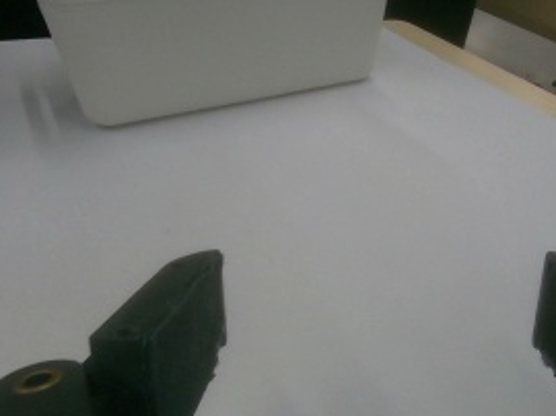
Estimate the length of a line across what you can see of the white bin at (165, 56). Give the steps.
True span ≈ 25.2 cm
Edges: (64, 62), (371, 62)
Apparent span = 371 - 64 = 307 px
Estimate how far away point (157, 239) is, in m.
0.256
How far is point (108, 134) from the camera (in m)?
0.331
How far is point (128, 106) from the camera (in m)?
0.331
